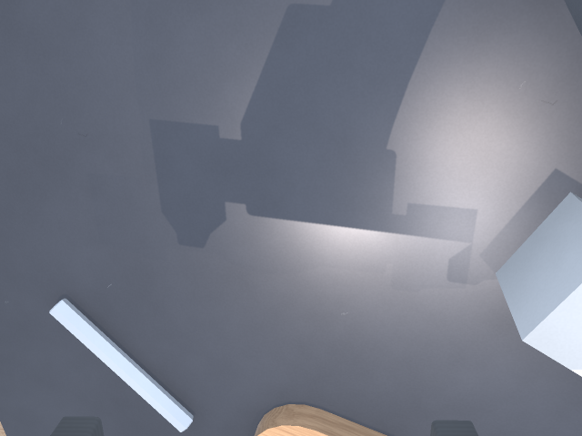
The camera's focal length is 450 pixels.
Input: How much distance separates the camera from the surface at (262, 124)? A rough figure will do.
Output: 16 cm
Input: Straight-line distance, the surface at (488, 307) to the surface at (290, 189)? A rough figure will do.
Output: 8 cm
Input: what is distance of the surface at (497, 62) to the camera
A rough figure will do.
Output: 14 cm
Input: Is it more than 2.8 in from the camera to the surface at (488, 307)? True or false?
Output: true
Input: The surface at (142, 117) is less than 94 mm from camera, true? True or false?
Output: false
